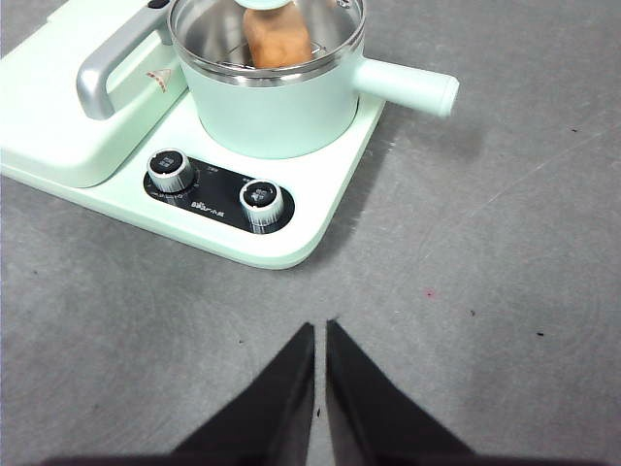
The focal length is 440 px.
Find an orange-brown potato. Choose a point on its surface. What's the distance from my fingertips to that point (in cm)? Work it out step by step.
Where the fingertips would meet: at (321, 336), depth: about 12.3 cm
Orange-brown potato: at (277, 38), depth: about 34.9 cm
Ahead = object depth - fingertip depth = 34.9 - 12.3 = 22.6 cm
Right of the fingertips: about -3.4 cm
Down from the fingertips: about -18.3 cm
Distance = sqrt(ahead^2 + right^2 + down^2) = sqrt(22.6^2 + (-3.4)^2 + (-18.3)^2) = 29.3 cm
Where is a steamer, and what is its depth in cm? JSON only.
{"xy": [277, 107], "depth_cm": 33.6}
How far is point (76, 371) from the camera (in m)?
0.341
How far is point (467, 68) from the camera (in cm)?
52.8
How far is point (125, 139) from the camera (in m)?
0.375
